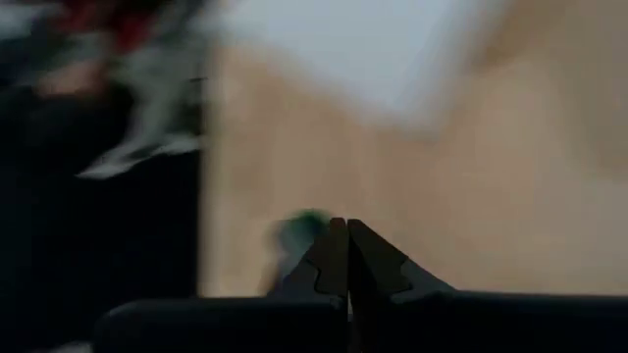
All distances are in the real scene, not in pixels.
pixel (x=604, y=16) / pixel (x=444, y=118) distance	4.2 inches.
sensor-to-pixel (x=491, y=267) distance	8.0 inches.
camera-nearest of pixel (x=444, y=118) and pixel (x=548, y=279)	Pixel (x=548, y=279).
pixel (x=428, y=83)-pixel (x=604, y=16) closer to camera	Pixel (x=604, y=16).
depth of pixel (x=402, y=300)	2.2 inches.
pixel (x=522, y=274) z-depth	7.5 inches.
